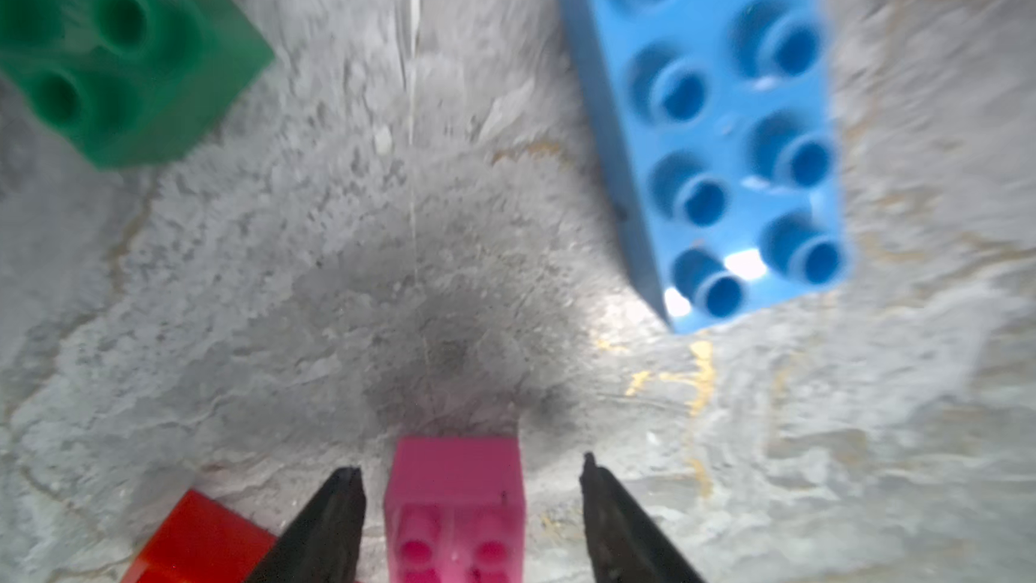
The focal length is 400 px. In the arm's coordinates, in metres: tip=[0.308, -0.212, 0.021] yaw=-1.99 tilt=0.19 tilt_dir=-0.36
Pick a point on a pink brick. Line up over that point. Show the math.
Pink brick: at (455, 522)
Going straight down, the gripper lands at: (474, 492)
Offset right in the image ≈ -0.004 m
Offset up in the image ≈ 0.001 m
Image right, in the arm's axes = (cos(yaw), sin(yaw)) = (cos(-1.99), sin(-1.99)) = (-0.407, -0.913)
Image up, in the arm's axes = (-sin(yaw), cos(yaw)) = (0.913, -0.407)
Move = offset right * image right + offset up * image up = -0.004 * (-0.407, -0.913) + 0.001 * (0.913, -0.407) = (0.003, 0.003) m
New position = tip + move = (0.308, -0.212) + (0.003, 0.003) = (0.311, -0.209) m
Distance to move = sqrt(0.003^2 + 0.003^2) = 0.004 m
Lined up before moving (within 0.02 m)? 0.004 < 0.02, so yes
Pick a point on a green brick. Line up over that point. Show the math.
Green brick: at (94, 30)
Going straight down, the gripper lands at: (474, 492)
Offset right in the image ≈ -0.055 m
Offset up in the image ≈ 0.088 m
Image right, in the arm's axes = (cos(yaw), sin(yaw)) = (cos(-1.99), sin(-1.99)) = (-0.407, -0.913)
Image up, in the arm's axes = (-sin(yaw), cos(yaw)) = (0.913, -0.407)
Move = offset right * image right + offset up * image up = -0.055 * (-0.407, -0.913) + 0.088 * (0.913, -0.407) = (0.103, 0.014) m
New position = tip + move = (0.308, -0.212) + (0.103, 0.014) = (0.411, -0.198) m
Distance to move = sqrt(0.103^2 + 0.014^2) = 0.104 m
Lined up before moving (within 0.02 m)? 0.104 >= 0.02, so no
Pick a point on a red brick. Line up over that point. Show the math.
Red brick: at (181, 572)
Going straight down, the gripper lands at: (474, 492)
Offset right in the image ≈ -0.070 m
Offset up in the image ≈ -0.019 m
Image right, in the arm's axes = (cos(yaw), sin(yaw)) = (cos(-1.99), sin(-1.99)) = (-0.407, -0.913)
Image up, in the arm's axes = (-sin(yaw), cos(yaw)) = (0.913, -0.407)
Move = offset right * image right + offset up * image up = -0.070 * (-0.407, -0.913) + (-0.019) * (0.913, -0.407) = (0.011, 0.072) m
New position = tip + move = (0.308, -0.212) + (0.011, 0.072) = (0.319, -0.140) m
Distance to move = sqrt(0.011^2 + 0.072^2) = 0.073 m
Lined up before moving (within 0.02 m)? 0.073 >= 0.02, so no
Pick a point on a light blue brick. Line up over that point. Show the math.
Light blue brick: at (711, 123)
Going straight down, the gripper lands at: (474, 492)
Offset right in the image ≈ 0.038 m
Offset up in the image ≈ 0.077 m
Image right, in the arm's axes = (cos(yaw), sin(yaw)) = (cos(-1.99), sin(-1.99)) = (-0.407, -0.913)
Image up, in the arm's axes = (-sin(yaw), cos(yaw)) = (0.913, -0.407)
Move = offset right * image right + offset up * image up = 0.038 * (-0.407, -0.913) + 0.077 * (0.913, -0.407) = (0.055, -0.066) m
New position = tip + move = (0.308, -0.212) + (0.055, -0.066) = (0.363, -0.278) m
Distance to move = sqrt(0.055^2 + (-0.066)^2) = 0.086 m
Lined up before moving (within 0.02 m)? 0.086 >= 0.02, so no
